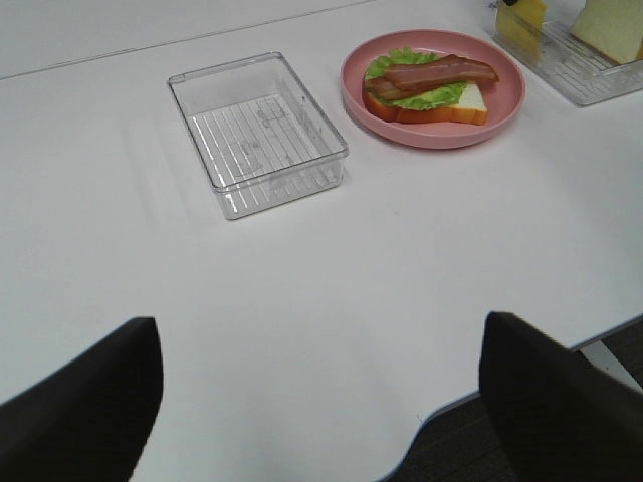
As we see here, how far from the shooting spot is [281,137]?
1.811 ft

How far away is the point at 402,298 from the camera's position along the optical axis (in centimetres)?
41.5

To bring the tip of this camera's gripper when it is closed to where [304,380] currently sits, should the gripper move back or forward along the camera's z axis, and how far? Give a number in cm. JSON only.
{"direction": "forward", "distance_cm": 24.8}

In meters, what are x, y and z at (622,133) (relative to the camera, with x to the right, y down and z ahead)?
(0.335, -0.095, 0.554)

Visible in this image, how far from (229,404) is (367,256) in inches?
6.68

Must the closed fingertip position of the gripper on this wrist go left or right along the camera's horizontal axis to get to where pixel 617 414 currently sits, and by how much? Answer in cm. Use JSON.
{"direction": "right", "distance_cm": 4.5}

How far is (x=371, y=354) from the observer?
1.252 feet

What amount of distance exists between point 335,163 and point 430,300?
0.513 ft

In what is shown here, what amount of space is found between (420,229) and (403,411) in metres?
0.171

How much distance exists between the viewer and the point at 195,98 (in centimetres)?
56.5

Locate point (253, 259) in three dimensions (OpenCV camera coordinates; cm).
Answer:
(-5.9, 3.6, 44.1)

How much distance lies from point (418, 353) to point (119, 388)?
31.6cm

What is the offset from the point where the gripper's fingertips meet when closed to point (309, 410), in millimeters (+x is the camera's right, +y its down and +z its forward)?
(-7, 104, 234)

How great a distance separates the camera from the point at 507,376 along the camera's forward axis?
0.106 m

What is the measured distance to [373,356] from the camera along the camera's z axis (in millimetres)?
380

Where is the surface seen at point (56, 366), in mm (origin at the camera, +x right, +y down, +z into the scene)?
(-198, 111, 377)

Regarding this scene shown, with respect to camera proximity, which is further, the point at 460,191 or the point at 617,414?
the point at 460,191

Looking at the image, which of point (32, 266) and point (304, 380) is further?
point (32, 266)

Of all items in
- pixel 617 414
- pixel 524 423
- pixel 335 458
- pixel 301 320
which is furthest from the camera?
pixel 301 320

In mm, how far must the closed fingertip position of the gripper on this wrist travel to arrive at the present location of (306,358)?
270

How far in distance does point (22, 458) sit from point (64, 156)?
1.731 feet

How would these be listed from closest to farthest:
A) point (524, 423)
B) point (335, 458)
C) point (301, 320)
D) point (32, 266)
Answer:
point (524, 423)
point (335, 458)
point (301, 320)
point (32, 266)

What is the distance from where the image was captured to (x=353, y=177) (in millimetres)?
510

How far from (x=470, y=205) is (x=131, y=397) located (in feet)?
1.402

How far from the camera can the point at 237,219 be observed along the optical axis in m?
0.472

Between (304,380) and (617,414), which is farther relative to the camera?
(304,380)

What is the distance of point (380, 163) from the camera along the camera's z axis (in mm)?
524
